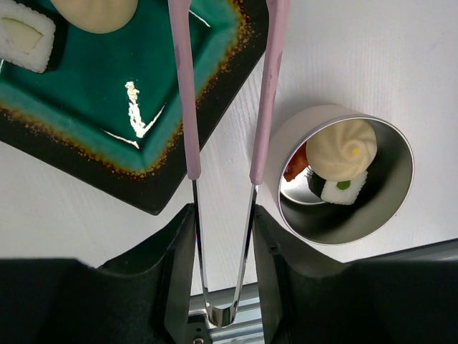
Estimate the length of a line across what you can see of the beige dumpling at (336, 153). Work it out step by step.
Real size ≈ 5.6 cm
Edges: (310, 165), (376, 137)
Size in pixels = √((376 − 310)² + (165 − 137)²) = 72 px
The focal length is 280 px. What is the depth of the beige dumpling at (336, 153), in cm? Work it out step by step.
Depth = focal length × real size / size in pixels = 280 × 5.6 / 72 = 21.8 cm
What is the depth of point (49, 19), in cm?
18.5
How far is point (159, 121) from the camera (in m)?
0.242
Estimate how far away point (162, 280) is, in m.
0.070
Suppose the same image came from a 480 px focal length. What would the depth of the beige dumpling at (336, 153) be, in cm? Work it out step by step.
Depth = focal length × real size / size in pixels = 480 × 5.6 / 72 = 37.3 cm
